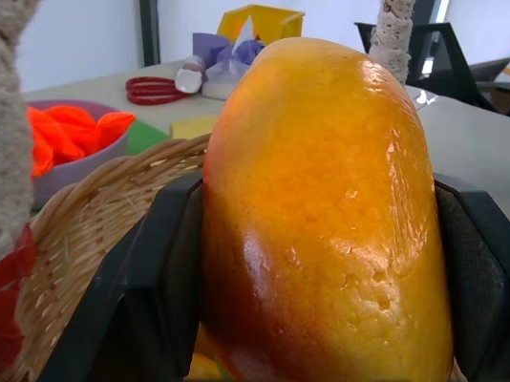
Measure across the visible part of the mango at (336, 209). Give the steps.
Real span: about 4.9 cm
Endpoints: (203, 209), (436, 209)
Span in the image = 436 - 203 = 233 px
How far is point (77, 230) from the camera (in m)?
0.17
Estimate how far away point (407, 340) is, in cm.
6.3
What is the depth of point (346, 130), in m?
0.08
